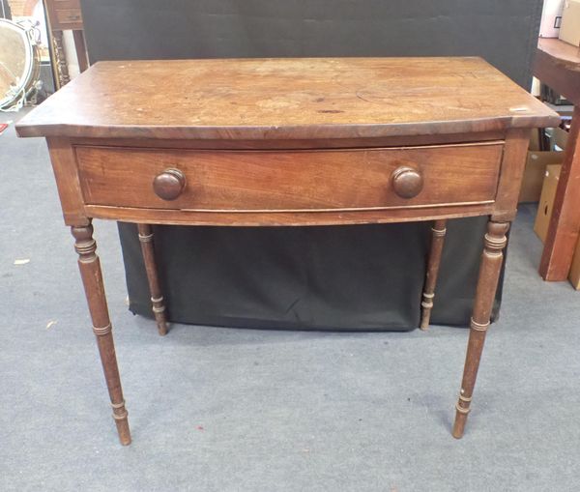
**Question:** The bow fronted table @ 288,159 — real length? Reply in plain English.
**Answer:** around 0.85 metres

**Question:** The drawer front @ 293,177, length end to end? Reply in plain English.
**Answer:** I'd put the drawer front @ 293,177 at 0.69 metres.

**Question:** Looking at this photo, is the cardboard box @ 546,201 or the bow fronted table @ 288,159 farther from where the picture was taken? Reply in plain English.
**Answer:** The cardboard box is the more distant one.

